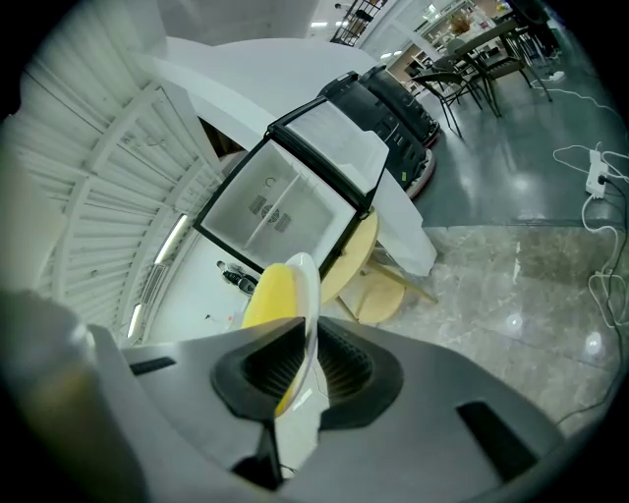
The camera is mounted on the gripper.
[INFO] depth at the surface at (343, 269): 48 cm
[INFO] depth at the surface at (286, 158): 49 cm
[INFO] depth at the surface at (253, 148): 43 cm
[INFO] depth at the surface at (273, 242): 68 cm
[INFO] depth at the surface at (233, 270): 327 cm
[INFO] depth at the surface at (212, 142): 190 cm
